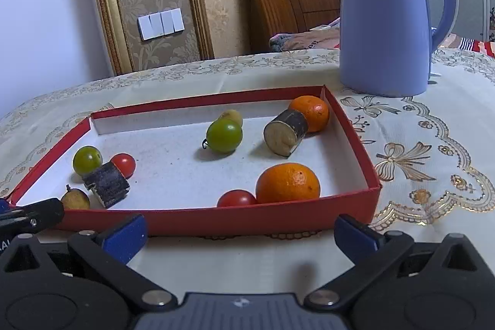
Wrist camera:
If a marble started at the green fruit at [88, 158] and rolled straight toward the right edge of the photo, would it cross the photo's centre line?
Yes
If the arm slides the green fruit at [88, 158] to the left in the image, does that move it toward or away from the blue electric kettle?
Away from
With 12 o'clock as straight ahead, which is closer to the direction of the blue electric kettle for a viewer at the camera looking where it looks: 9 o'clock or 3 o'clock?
3 o'clock
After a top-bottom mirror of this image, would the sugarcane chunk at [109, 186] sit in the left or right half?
Left
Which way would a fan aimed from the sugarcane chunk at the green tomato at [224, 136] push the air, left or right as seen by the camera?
Right
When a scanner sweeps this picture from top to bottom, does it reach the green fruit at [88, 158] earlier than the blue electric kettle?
No
